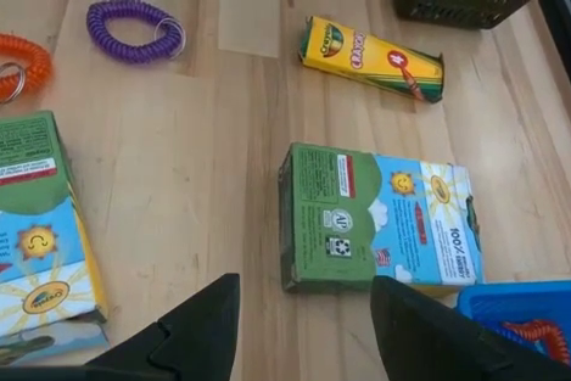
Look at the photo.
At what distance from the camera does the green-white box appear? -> ~0.20 metres.
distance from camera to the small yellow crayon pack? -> ~0.26 metres.
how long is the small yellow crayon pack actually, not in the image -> ~0.10 metres.
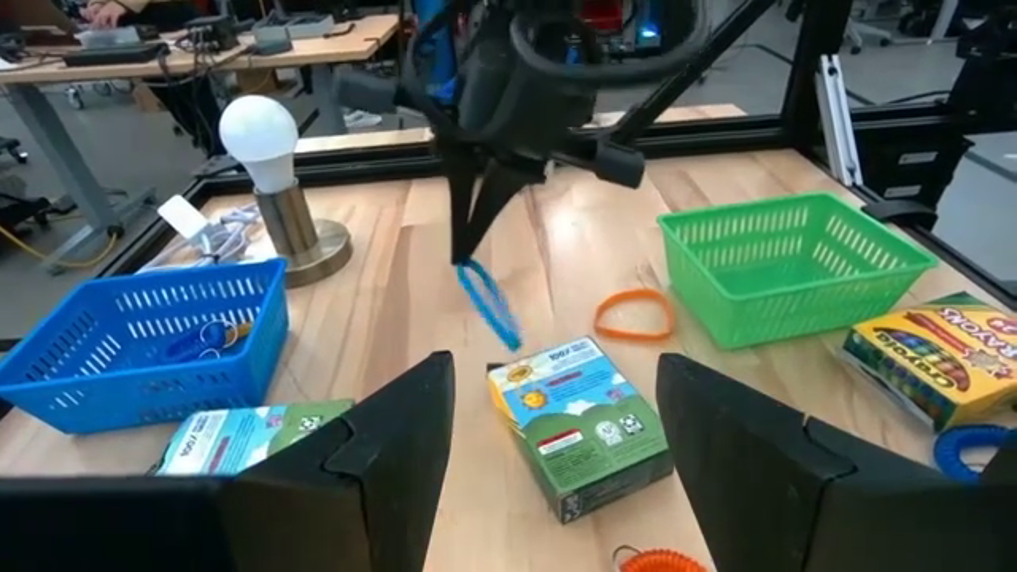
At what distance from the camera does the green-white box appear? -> ~0.28 metres.
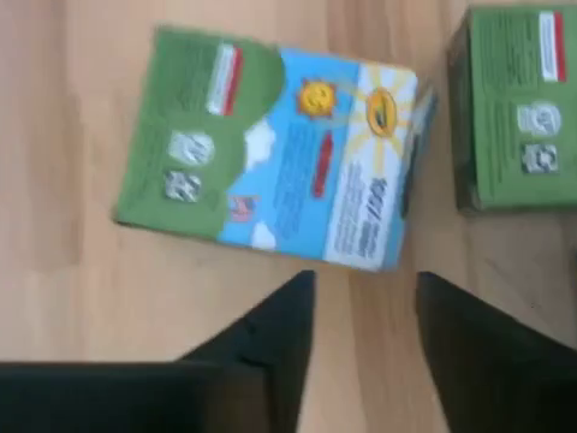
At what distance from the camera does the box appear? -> ~0.14 metres.
